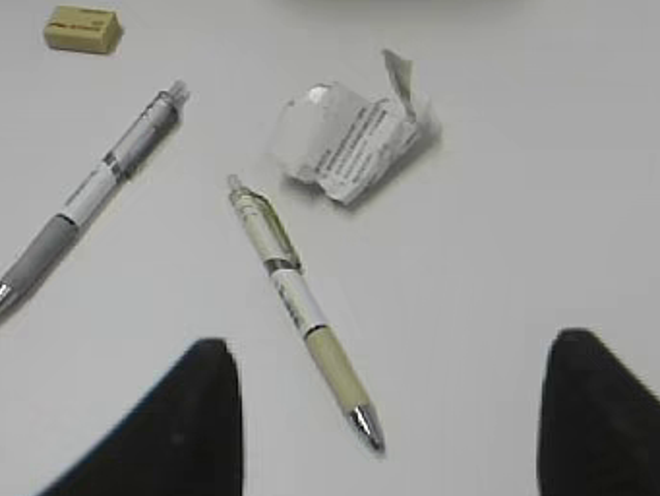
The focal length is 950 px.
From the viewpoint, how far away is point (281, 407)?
371 mm

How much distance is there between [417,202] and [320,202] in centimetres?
4.4

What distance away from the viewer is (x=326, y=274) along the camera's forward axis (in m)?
0.40

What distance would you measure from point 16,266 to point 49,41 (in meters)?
0.14

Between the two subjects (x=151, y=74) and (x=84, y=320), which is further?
(x=151, y=74)

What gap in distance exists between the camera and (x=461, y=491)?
0.34 meters

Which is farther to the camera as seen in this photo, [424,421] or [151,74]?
[151,74]

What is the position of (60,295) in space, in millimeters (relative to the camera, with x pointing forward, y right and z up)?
(411, -112, -20)

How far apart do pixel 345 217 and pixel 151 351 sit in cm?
10.0

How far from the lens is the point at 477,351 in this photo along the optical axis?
0.38 m

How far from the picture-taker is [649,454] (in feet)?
0.29

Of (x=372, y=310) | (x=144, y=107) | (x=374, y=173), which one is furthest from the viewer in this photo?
(x=144, y=107)

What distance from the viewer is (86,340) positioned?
397 mm

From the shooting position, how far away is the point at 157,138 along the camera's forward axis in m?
0.46

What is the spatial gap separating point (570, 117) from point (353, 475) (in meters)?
0.20

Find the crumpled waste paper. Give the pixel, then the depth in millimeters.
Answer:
[353, 142], 424 millimeters

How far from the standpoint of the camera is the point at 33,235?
0.43m

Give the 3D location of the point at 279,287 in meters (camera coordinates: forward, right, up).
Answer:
(0.395, -0.021, -0.016)
